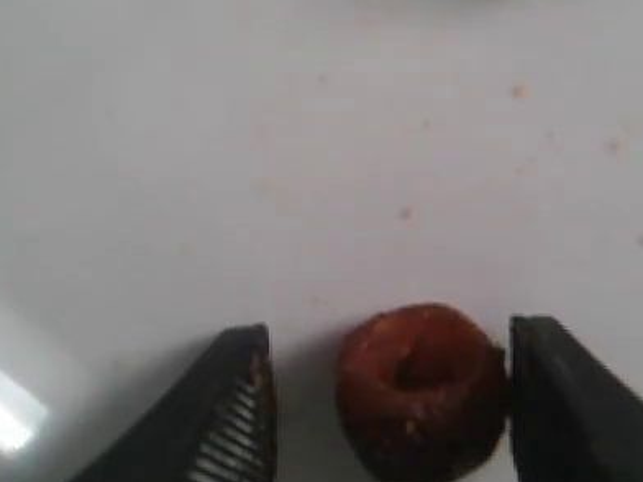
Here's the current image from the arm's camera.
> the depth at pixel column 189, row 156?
11.8 cm
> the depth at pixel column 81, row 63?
11.4 cm
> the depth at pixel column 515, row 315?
11.7 cm
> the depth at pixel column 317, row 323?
12.7 cm
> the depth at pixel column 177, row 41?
11.3 cm
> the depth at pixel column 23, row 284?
12.2 cm
